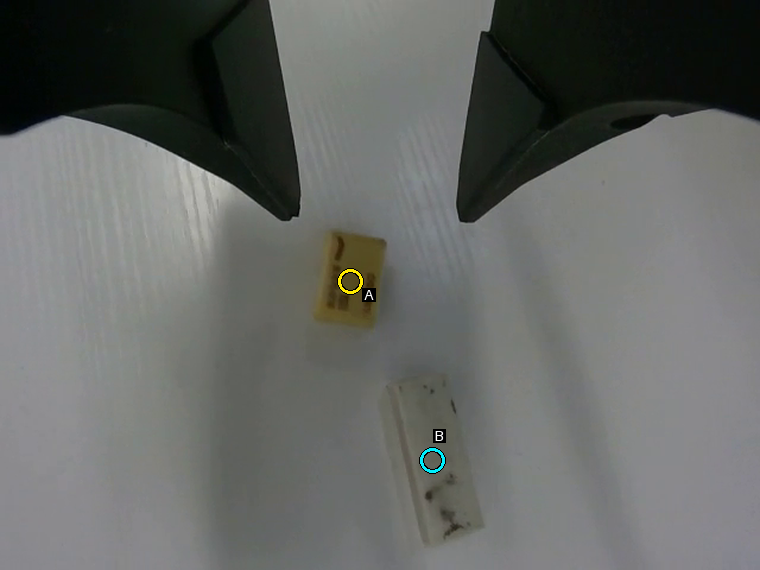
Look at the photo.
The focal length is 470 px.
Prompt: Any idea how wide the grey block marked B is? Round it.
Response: 3 cm.

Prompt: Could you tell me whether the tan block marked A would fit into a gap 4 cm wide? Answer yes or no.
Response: Yes.

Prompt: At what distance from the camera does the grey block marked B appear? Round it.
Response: 16 cm.

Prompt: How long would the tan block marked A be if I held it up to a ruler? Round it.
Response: 3 cm.

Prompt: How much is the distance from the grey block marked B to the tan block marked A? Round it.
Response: 7 cm.

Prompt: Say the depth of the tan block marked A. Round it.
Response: 17 cm.

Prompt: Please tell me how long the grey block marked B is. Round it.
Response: 6 cm.

